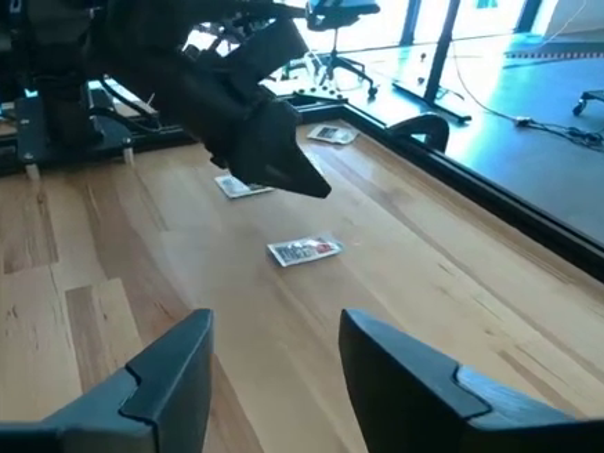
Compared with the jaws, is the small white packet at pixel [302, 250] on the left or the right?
Right.
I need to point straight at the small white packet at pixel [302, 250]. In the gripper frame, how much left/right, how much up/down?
Right 0.041 meters, down 0.084 meters.
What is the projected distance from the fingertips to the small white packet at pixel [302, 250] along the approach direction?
0.273 meters.
